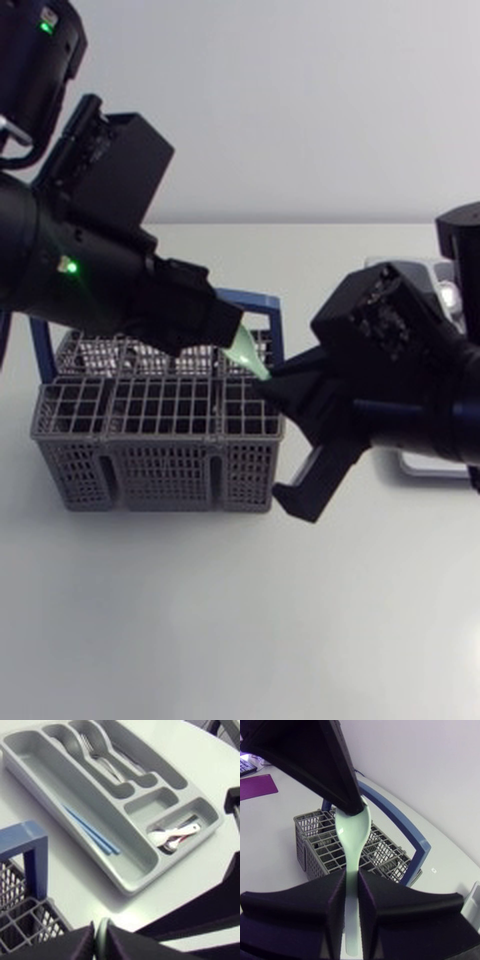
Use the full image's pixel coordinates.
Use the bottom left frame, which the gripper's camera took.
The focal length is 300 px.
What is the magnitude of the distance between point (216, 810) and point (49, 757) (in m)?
0.329

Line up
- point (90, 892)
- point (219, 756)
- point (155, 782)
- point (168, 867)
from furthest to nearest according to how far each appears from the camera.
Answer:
1. point (219, 756)
2. point (155, 782)
3. point (168, 867)
4. point (90, 892)

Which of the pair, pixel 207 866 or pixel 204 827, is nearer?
pixel 207 866

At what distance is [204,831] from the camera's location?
513 mm

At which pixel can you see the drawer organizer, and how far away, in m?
(63, 811), 0.419 m

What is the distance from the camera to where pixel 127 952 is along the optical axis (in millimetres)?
70

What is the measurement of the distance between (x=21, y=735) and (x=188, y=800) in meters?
0.328

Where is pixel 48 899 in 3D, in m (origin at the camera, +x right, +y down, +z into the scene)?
(-0.060, 0.050, 0.246)

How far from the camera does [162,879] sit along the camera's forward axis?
45.9cm

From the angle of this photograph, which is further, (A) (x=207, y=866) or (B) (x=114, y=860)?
(A) (x=207, y=866)

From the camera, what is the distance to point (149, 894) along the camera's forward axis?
0.433m

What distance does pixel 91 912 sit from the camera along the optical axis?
1.267 ft

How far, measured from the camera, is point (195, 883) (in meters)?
0.474

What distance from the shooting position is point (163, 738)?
77.3cm

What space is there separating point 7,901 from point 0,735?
364 millimetres

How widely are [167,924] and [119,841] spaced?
0.334 m

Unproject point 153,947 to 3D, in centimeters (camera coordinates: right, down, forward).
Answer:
(0.9, 2.8, 7.6)

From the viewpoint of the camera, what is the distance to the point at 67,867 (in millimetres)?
421
